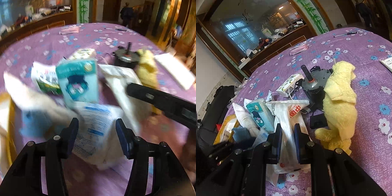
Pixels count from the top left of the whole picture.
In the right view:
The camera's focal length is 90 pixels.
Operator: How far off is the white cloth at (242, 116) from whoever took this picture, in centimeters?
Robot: Approx. 22.4 cm.
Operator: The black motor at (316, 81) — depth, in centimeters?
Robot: Approx. 14.4 cm.
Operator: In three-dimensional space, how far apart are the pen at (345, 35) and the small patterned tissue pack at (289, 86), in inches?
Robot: Approx. 16.7 in.
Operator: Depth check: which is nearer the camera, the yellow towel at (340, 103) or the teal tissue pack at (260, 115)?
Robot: The yellow towel.
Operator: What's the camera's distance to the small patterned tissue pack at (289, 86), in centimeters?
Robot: Approx. 22.5 cm.
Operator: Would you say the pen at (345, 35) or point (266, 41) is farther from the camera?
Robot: Point (266, 41).
